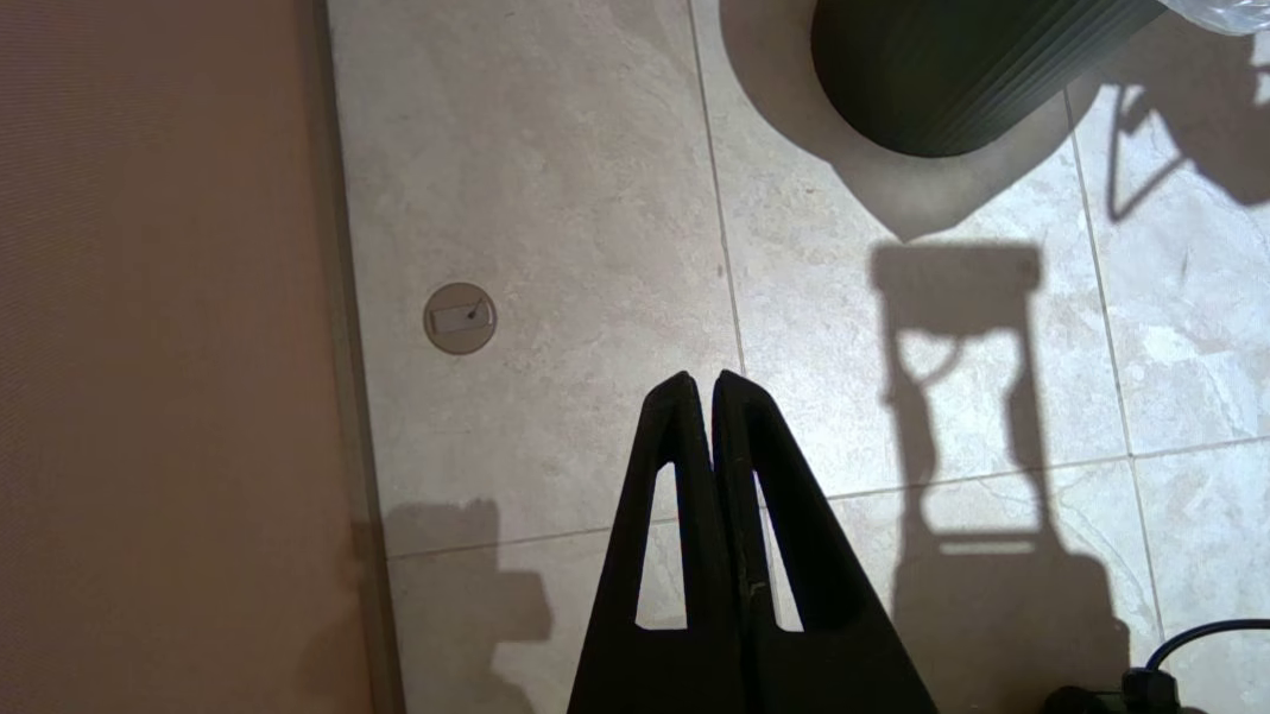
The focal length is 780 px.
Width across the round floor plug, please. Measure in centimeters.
About 5.8 centimetres.

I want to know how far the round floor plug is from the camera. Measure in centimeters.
Estimated at 63.0 centimetres.

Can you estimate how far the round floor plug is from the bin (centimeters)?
I'd say 39.3 centimetres.

